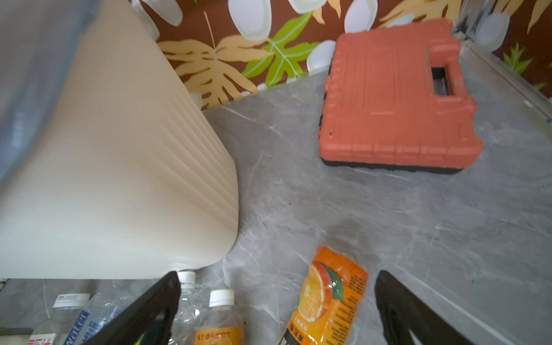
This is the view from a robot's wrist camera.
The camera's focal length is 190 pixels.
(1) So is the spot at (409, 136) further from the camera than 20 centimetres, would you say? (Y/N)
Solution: Y.
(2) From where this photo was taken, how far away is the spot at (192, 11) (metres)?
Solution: 0.363 metres or so.
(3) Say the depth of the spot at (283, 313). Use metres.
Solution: Estimated at 0.247 metres.
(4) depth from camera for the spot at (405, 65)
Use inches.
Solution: It's about 12.1 inches away.
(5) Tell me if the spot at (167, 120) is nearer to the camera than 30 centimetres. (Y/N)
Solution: Y.
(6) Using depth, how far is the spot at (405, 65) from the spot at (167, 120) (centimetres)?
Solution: Around 35.2 centimetres.
